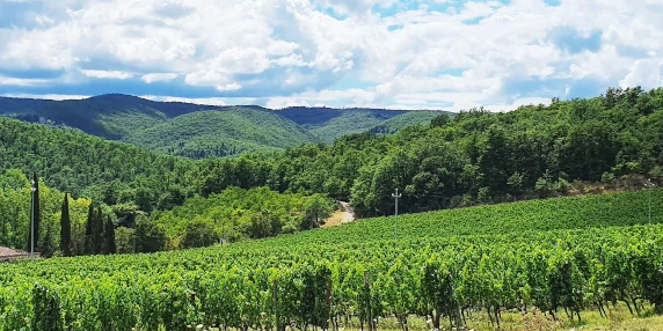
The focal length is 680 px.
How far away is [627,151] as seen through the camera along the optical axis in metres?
83.3

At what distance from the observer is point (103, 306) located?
18951 millimetres

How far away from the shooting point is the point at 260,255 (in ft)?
154

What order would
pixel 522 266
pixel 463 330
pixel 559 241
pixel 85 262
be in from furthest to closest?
pixel 85 262 → pixel 559 241 → pixel 522 266 → pixel 463 330

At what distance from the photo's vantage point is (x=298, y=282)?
63.3 feet

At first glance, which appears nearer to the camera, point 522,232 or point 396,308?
point 396,308

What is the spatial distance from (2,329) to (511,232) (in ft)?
155

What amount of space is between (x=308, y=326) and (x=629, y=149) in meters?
70.4

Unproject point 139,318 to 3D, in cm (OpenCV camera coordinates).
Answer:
(-536, 429, 1854)

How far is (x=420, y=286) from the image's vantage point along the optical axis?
20.3 metres

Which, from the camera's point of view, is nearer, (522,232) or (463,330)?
(463,330)

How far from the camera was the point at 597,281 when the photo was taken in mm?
20521

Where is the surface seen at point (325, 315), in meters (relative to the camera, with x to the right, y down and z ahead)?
(-0.21, 4.16, 18.97)

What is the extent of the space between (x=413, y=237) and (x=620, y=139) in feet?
127

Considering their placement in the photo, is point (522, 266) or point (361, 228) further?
point (361, 228)

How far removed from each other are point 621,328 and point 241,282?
1045cm

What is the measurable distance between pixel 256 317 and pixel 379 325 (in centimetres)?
559

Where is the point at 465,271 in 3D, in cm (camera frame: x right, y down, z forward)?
(387, 312, 2060)

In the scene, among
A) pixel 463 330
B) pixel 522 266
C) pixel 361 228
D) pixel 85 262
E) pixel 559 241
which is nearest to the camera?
pixel 463 330

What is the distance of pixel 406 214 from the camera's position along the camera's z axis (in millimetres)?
77447

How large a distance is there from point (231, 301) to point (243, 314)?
0.55 m

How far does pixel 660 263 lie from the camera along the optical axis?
66.0 feet

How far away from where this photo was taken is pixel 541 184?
82.4m
